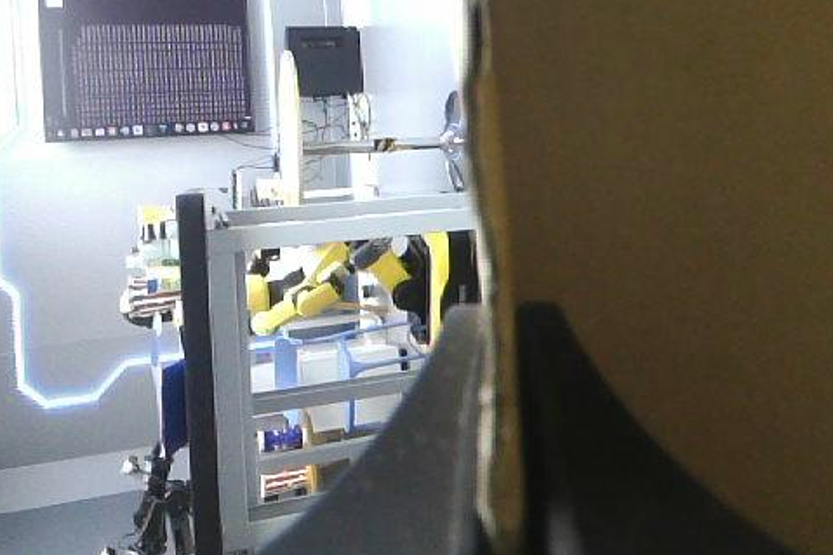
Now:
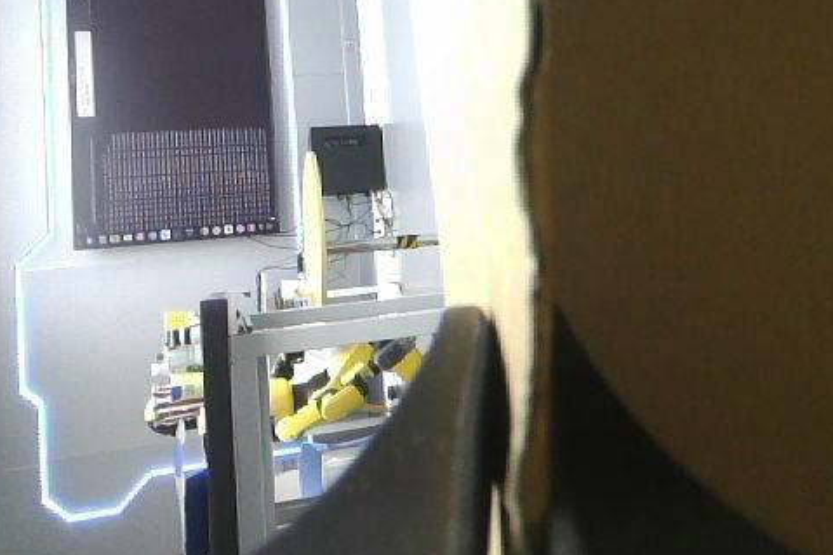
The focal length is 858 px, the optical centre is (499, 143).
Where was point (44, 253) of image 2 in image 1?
[14, 144]
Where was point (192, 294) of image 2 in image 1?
[166, 190]
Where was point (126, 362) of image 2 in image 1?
[100, 255]
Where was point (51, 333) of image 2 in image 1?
[23, 224]
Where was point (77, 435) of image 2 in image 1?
[52, 325]
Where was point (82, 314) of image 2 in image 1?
[55, 207]
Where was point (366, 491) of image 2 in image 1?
on the gripper
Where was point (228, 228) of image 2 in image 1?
[202, 126]
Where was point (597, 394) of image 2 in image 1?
on the gripper
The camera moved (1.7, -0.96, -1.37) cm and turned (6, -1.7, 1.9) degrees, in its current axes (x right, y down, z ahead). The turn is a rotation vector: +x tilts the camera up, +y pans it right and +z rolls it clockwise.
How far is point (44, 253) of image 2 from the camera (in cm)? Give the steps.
In image 1: (14, 144)
Lens distortion: small
Without the rotation = (14, 144) rotated by (-6, 1.7, -1.9) degrees = (46, 249)
Shift in y = 249 − 253 = -4 px, too small to triangulate
Estimated depth ≈ 362.2 cm
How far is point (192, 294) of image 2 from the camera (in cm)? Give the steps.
In image 1: (166, 190)
Lens distortion: small
Without the rotation = (166, 190) rotated by (-6, 1.7, -1.9) degrees = (194, 291)
Shift in y = 291 − 294 = -3 px, too small to triangulate
Estimated depth ≈ 377.2 cm
